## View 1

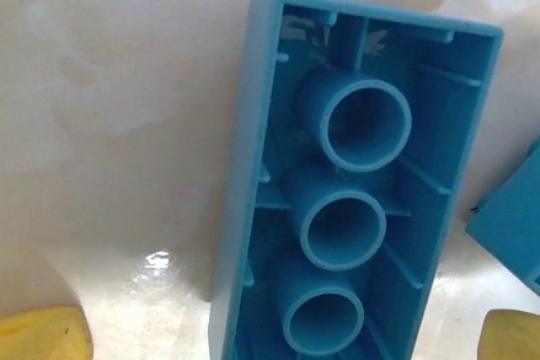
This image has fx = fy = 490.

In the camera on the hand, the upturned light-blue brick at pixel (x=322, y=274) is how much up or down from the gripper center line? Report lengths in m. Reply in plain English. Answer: Offset is 0.019 meters up.
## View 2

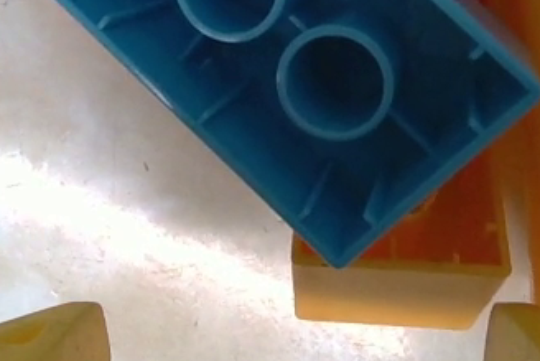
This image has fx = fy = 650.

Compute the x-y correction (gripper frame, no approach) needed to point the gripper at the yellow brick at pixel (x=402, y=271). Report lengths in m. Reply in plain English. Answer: The offset is 0.015 meters right and 0.006 meters up.
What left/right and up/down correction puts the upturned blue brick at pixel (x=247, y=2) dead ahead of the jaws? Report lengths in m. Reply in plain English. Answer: Go 0.006 meters left and 0.047 meters up.
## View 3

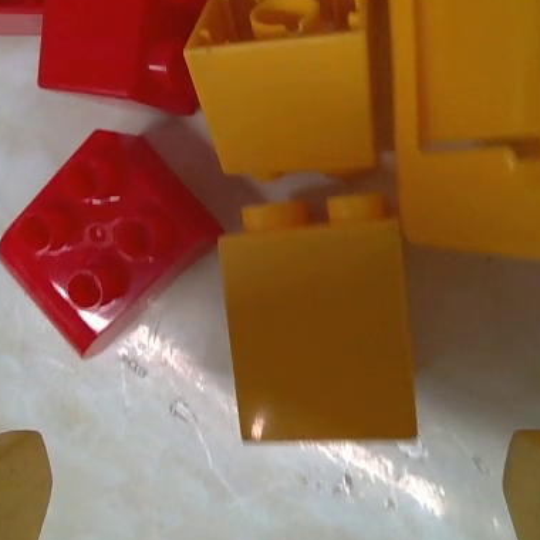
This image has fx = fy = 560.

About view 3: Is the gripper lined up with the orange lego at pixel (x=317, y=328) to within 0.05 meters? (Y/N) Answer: Y
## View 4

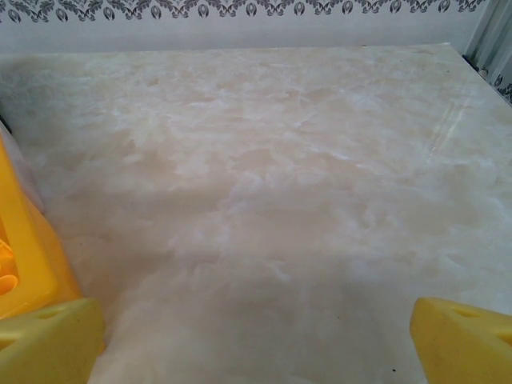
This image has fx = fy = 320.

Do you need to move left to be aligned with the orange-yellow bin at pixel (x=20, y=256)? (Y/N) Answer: Y
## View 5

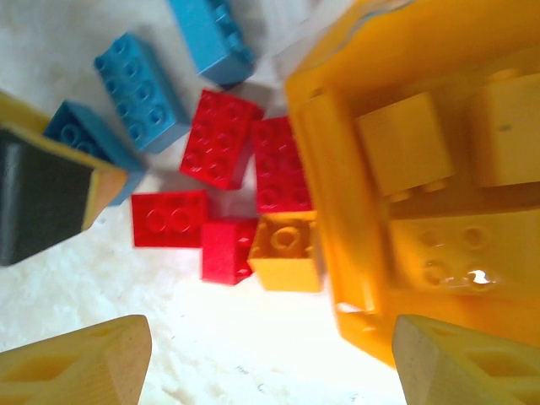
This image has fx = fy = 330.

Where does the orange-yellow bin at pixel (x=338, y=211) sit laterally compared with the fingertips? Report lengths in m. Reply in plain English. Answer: Roughly 0.027 meters right for the orange-yellow bin at pixel (x=338, y=211).
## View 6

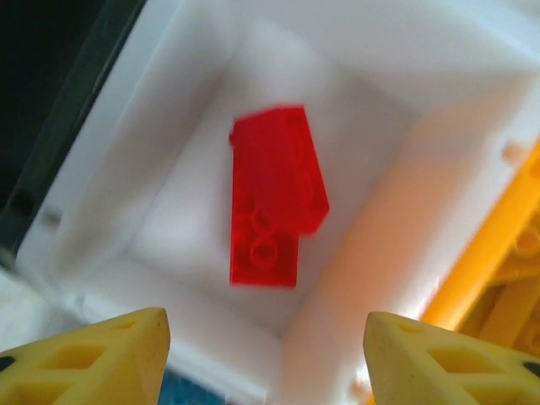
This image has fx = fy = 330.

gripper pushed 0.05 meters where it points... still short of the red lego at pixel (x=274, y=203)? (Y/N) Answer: Y
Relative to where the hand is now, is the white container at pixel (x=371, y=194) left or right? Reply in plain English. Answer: The answer is right.
